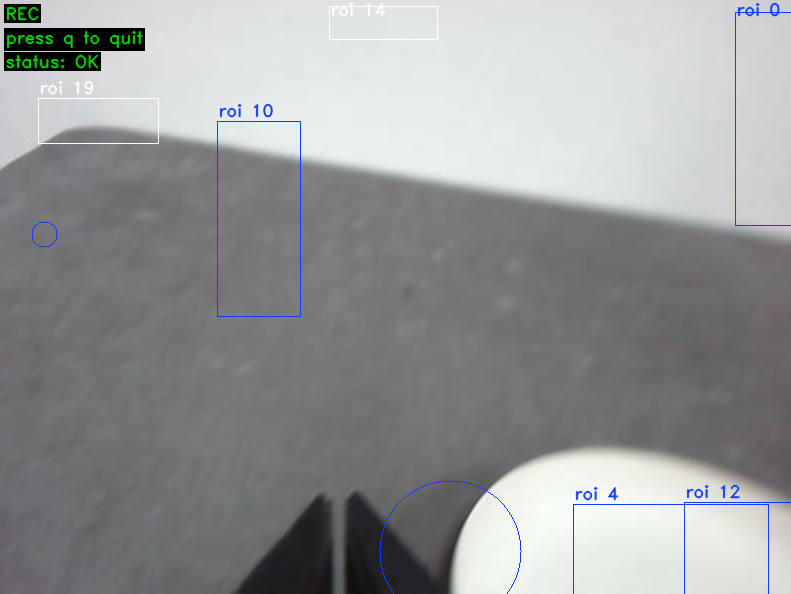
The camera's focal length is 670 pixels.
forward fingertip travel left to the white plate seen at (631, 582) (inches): 5.1
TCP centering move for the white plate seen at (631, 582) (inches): 4.8 to the right, 4.8 down
